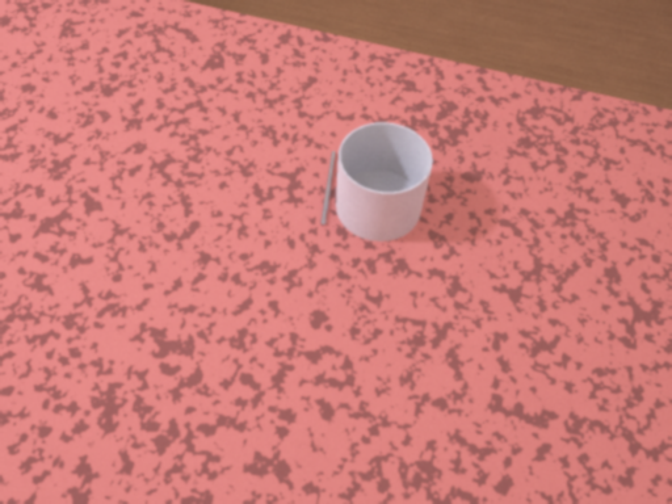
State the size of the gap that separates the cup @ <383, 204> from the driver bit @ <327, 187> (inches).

roughly 0.2in

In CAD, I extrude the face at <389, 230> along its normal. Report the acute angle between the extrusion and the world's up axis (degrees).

roughly 89°

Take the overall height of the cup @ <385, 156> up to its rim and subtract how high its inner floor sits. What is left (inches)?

roughly 2.1in

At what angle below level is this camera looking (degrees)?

roughly 56°

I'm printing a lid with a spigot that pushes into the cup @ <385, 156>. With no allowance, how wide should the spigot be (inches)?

roughly 2.7in

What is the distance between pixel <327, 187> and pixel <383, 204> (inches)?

roughly 3.1in

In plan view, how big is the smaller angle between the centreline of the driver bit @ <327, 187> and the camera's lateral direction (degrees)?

roughly 84°

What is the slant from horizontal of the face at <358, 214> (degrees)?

roughly 90°

